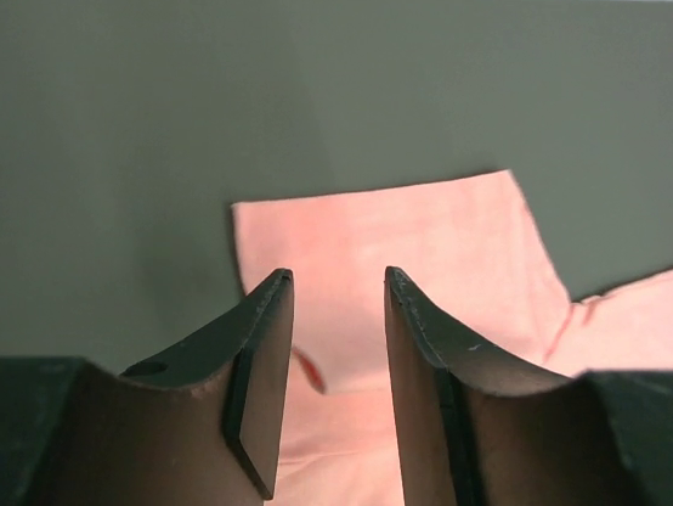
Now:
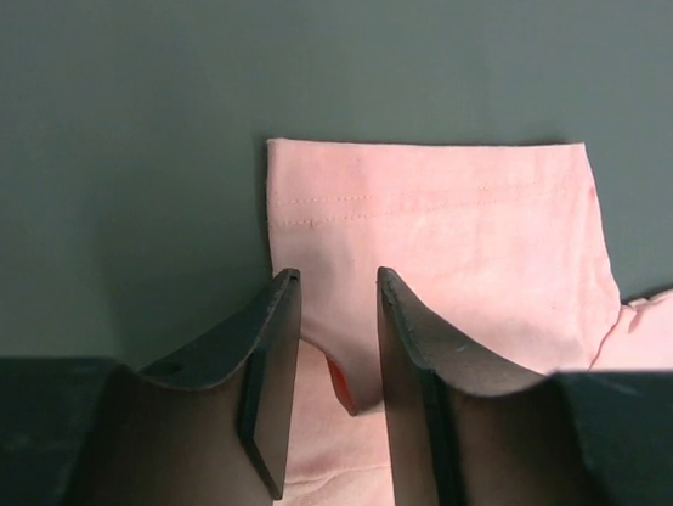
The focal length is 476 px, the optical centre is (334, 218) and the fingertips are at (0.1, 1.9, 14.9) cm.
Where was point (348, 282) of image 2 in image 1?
[311, 303]
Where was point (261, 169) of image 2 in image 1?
[229, 228]
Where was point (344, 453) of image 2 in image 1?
[322, 438]
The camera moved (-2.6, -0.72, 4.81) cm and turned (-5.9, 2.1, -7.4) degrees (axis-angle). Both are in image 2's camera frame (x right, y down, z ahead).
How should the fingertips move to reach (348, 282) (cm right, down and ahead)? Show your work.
Match in image 1: (311, 303)
Lens distortion: small
Corrected for the turn = (311, 303) rotated by (5.9, -2.1, 7.4) degrees = (286, 249)
Disparity in x = 286 - 348 = -62 px
Pixels from centre = 286 - 334 = -48 px
Depth = (focal length * move right - pixels from centre * move ahead) / disparity = (476 * (-2.6) - (-48) * 4.81) / (-62) = (-1237.6 - (-230.88)) / (-62) = -1006.72 / (-62) = 16.2 cm
Right of the camera = (x - centre x) * depth / focal length = (348 - 334) * 16.2 / 476 = 0.5 cm
Down from the camera = (y - centre y) * depth / focal length = (282 - 218) * 16.2 / 476 = 2.2 cm
From the fingertips = (right, down, depth) - fingertips = (0.5, 2.2, 16.2) - (0.1, 1.9, 14.9) = (0.4, 0.3, 1.3) cm
If I closed now, would that point be between the fingertips? maybe
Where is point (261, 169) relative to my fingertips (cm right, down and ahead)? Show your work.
Match in image 1: (229, 228)
Lens distortion: small
Corrected for the turn = (229, 228) rotated by (5.9, -2.1, 7.4) degrees = (213, 164)
Disparity in x = 213 - 261 = -48 px
Pixels from centre = 213 - 334 = -121 px
Depth = (focal length * move right - pixels from centre * move ahead) / disparity = (476 * (-2.6) - (-121) * 4.81) / (-48) = (-1237.6 - (-582.01)) / (-48) = -655.59 / (-48) = 13.7 cm
Right of the camera = (x - centre x) * depth / focal length = (261 - 334) * 13.7 / 476 = -2.1 cm
Down from the camera = (y - centre y) * depth / focal length = (169 - 218) * 13.7 / 476 = -1.4 cm
From the fingertips = (right, down, depth) - fingertips = (-2.1, -1.4, 13.7) - (0.1, 1.9, 14.9) = (-2.2, -3.3, -1.2) cm
If I closed now, would that point be between the fingertips? no
